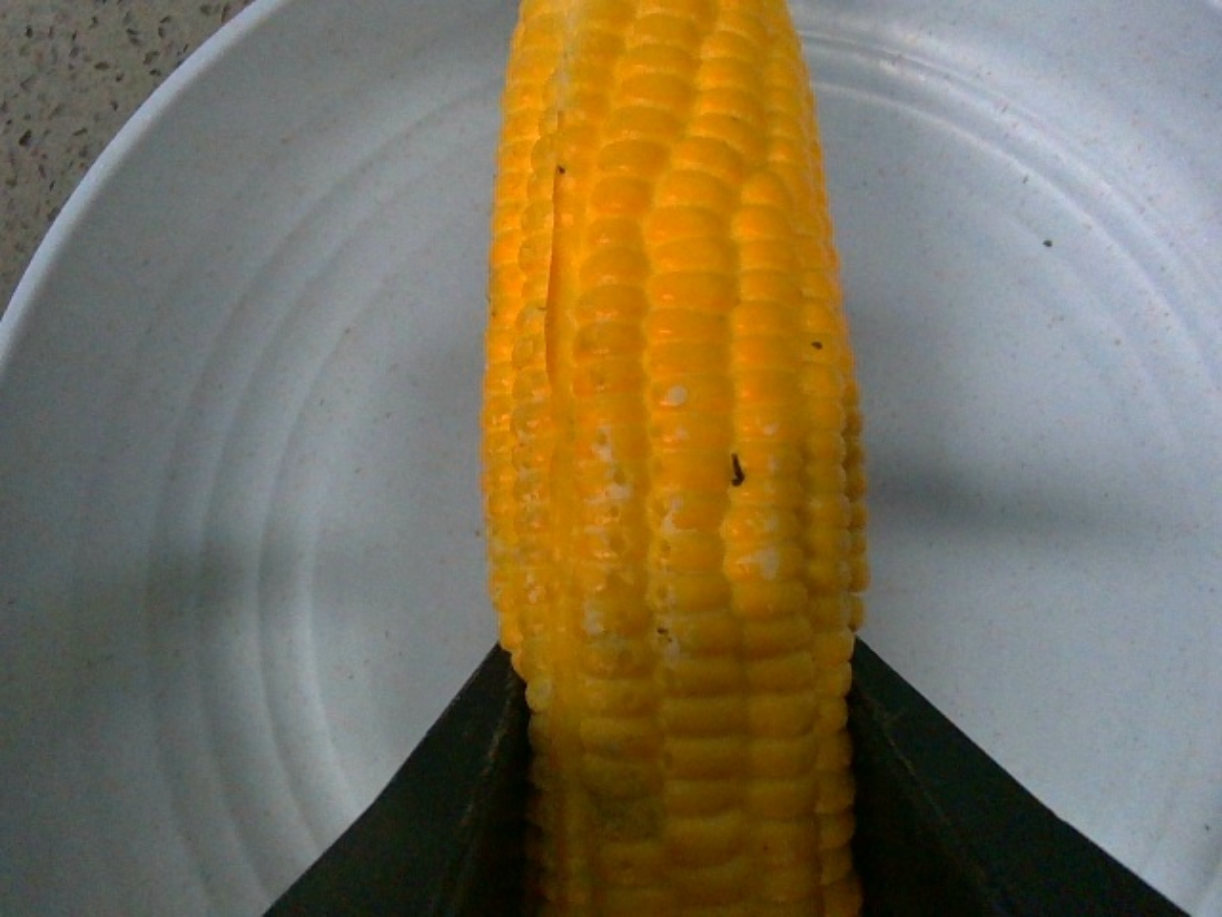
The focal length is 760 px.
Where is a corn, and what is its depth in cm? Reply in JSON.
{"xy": [676, 482], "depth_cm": 7.1}
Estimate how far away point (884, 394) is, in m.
0.124
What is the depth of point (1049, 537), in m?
0.123
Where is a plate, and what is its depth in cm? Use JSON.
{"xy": [243, 602], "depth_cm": 11.3}
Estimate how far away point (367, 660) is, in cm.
11.5
